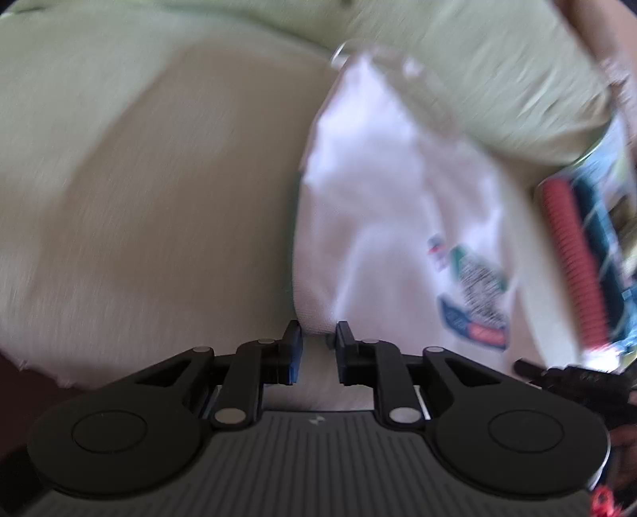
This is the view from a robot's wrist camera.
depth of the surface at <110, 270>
Estimated at 14.0 cm.
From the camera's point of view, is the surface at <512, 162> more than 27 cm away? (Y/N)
Y
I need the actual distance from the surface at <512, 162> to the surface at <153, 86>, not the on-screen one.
~80.1 cm
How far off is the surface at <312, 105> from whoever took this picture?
I'd estimate 30.5 cm.
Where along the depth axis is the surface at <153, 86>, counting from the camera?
It's 20.5 cm away.
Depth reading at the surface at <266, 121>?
25.3 cm from the camera.
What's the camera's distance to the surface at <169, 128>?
The surface at <169, 128> sits about 19.5 cm away.
